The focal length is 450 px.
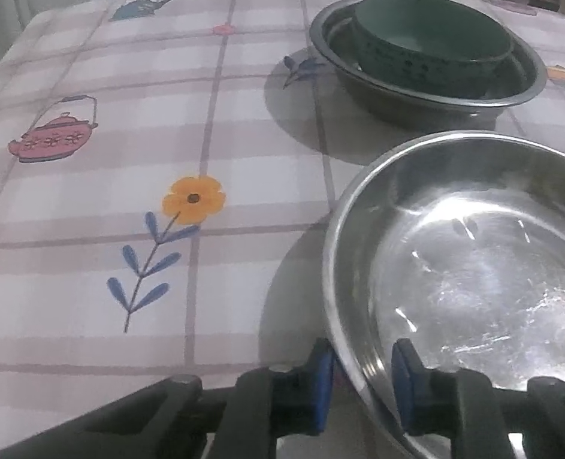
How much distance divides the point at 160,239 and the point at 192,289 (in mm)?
37

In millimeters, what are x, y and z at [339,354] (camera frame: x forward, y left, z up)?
(141, -18, -41)

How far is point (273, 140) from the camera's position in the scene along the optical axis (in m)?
0.280

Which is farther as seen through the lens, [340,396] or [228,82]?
[228,82]

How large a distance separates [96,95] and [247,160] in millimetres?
154

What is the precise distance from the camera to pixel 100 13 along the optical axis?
0.433 metres

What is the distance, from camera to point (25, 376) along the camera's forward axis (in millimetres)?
184

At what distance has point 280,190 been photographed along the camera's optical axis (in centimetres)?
25.3

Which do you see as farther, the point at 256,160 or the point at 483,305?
the point at 256,160

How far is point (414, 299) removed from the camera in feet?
0.626

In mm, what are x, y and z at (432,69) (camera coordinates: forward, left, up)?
(245, -87, 97)

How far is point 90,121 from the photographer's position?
0.995ft

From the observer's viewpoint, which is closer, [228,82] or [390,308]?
[390,308]

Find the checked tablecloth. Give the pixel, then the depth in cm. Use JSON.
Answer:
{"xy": [117, 135], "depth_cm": 29.1}

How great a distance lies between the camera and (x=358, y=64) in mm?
289

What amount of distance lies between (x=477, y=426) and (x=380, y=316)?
11.4cm

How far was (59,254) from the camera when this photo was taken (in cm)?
22.9

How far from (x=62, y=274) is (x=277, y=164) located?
0.140 m

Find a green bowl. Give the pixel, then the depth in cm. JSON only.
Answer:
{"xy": [432, 42], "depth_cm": 32.0}
